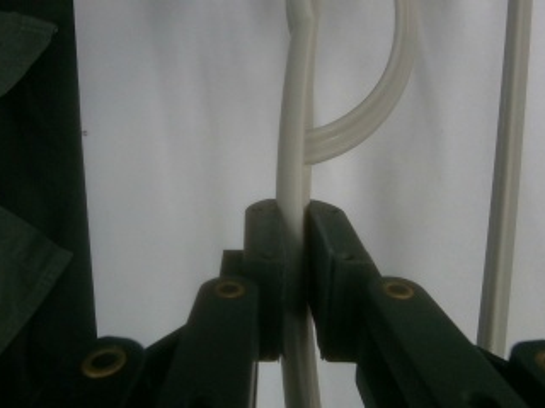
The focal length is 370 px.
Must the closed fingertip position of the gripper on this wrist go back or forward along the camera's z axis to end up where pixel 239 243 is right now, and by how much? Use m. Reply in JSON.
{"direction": "forward", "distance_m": 0.084}

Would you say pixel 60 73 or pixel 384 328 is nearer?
pixel 384 328

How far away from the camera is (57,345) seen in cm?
25.8

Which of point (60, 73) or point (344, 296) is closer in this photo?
point (344, 296)

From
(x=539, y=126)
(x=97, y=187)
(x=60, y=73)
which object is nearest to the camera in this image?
(x=97, y=187)

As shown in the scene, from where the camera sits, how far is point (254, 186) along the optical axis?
20.4 centimetres

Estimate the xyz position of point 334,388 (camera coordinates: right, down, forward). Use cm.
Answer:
(3.1, 9.4, 18.7)

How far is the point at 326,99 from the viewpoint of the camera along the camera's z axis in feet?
0.705

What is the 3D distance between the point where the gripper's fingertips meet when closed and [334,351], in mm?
43

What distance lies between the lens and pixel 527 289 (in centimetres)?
20.3

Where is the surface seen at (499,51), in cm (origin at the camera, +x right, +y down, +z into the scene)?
(13.6, -9.1, 22.6)

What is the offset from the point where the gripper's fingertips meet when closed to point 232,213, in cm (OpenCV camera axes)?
(-2.6, -0.4, 8.8)

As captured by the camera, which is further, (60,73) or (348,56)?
(60,73)

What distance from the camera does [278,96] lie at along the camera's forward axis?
0.701ft

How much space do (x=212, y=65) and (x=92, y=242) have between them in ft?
0.396

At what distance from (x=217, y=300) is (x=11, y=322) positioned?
0.864 feet

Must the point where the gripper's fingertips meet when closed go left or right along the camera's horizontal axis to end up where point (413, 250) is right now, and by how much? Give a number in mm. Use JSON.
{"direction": "right", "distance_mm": 72}

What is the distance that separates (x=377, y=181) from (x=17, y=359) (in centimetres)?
27.2

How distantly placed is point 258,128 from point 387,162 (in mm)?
75

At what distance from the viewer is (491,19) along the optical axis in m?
0.230

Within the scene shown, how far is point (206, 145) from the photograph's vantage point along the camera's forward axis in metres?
0.207

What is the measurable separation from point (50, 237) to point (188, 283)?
14.1 cm

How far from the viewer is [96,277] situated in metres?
0.191

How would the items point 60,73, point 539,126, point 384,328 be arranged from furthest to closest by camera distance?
1. point 60,73
2. point 539,126
3. point 384,328

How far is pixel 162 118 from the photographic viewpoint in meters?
0.208

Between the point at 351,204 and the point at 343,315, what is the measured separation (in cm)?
13.7

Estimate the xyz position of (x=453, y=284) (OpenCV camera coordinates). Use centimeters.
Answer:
(9.7, 4.3, 20.1)
